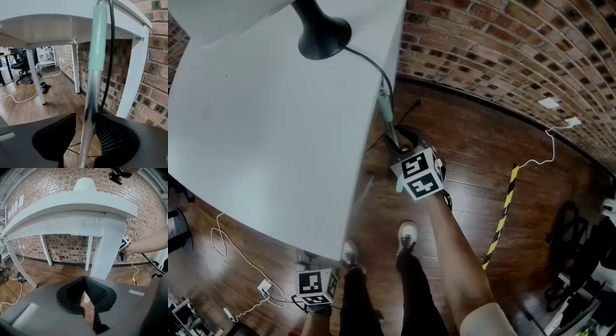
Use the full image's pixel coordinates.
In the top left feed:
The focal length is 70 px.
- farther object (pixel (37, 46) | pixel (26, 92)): Pixel (26, 92).
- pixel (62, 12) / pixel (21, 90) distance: 65 in.
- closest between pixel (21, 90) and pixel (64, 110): Pixel (64, 110).
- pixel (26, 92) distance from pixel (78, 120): 42 in.
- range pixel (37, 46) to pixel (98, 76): 32 in.
